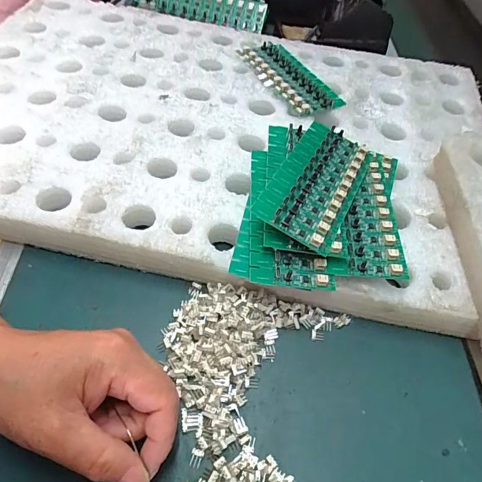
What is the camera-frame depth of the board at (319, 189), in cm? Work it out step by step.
Opposite edges: (342, 134), (284, 234)
Real size across the view ≈ 9.3 cm
Size in pixels = √((342 - 284)² + (234 - 134)²) = 116 px
Focal length ≈ 380 px
Depth = focal length × real size / size in pixels = 380 × 9.3 / 116 = 30.5 cm
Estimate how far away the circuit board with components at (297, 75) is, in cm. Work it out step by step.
Opposite edges: (248, 46), (323, 111)
Real size across the view ≈ 11.4 cm
Size in pixels = √((323 - 248)² + (111 - 46)²) = 99 px
Depth = focal length × real size / size in pixels = 380 × 11.4 / 99 = 43.8 cm
